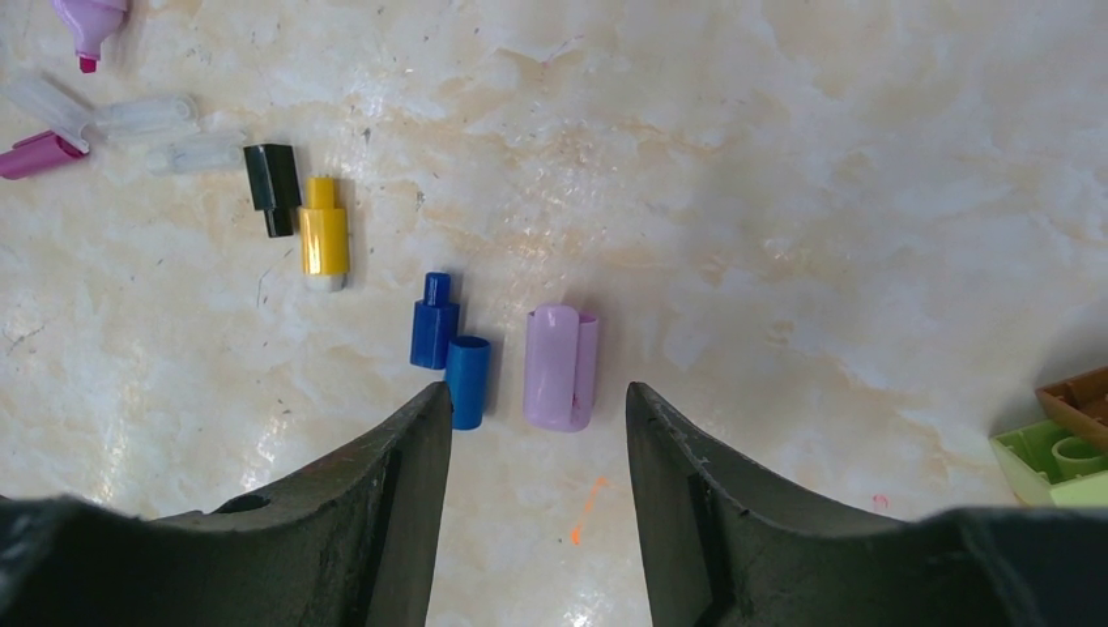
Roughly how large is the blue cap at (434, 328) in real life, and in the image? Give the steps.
Actual size ≈ 3.4 cm
Opposite edges: (431, 369), (440, 274)
Size in pixels = √((440 − 431)² + (369 − 274)²) = 95 px
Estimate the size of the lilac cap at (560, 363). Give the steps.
Actual size ≈ 4.2 cm
Opposite edges: (556, 430), (564, 306)
Size in pixels = √((564 − 556)² + (430 − 306)²) = 124 px
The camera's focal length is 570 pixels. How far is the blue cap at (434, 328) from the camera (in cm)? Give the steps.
Depth = focal length × actual size ÷ size in pixels = 570 × 3.4 ÷ 95 = 20.4 cm
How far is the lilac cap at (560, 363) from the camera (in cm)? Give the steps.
Depth = focal length × actual size ÷ size in pixels = 570 × 4.2 ÷ 124 = 19.3 cm
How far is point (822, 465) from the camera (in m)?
0.185
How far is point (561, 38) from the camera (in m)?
0.178
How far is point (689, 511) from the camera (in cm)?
8.4
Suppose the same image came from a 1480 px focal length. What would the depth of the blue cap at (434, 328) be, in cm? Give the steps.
Depth = focal length × actual size ÷ size in pixels = 1480 × 3.4 ÷ 95 = 53.0 cm
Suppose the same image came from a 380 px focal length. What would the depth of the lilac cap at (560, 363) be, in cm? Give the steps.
Depth = focal length × actual size ÷ size in pixels = 380 × 4.2 ÷ 124 = 12.9 cm
